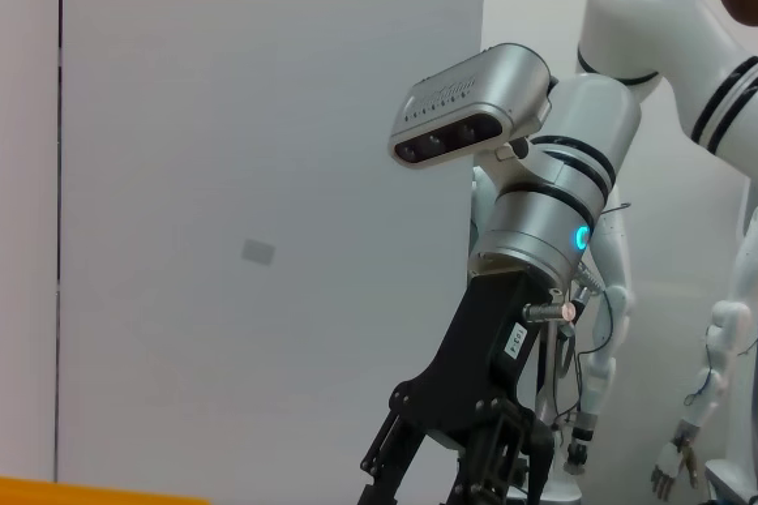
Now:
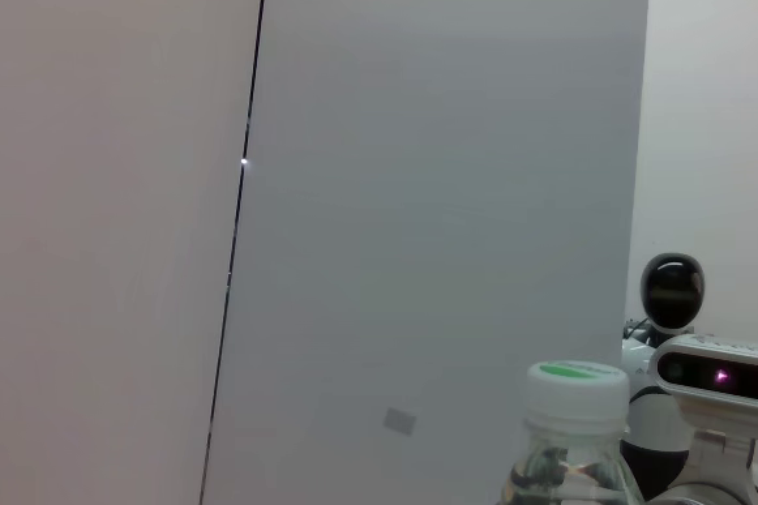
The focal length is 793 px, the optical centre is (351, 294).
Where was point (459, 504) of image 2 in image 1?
[322, 327]
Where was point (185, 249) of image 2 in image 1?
[0, 76]
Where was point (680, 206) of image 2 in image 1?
[544, 25]
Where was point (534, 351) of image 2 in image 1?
[388, 172]
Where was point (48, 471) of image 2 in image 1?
out of view
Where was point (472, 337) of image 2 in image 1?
[327, 160]
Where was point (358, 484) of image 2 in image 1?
[220, 317]
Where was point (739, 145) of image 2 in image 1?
out of view
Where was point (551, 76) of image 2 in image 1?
out of view
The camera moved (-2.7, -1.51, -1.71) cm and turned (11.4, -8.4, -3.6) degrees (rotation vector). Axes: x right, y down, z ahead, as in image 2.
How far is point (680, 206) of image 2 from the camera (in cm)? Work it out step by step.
In image 1: (544, 25)
Lens distortion: small
Corrected for the turn = (544, 25) rotated by (-11.4, 8.4, 3.6) degrees = (673, 200)
Parallax in x = 673 - 680 = -7 px, too small to triangulate
Estimated depth: about 258.0 cm
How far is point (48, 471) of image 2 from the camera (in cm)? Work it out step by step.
In image 1: out of view, so can't triangulate
Estimated depth: about 59.5 cm
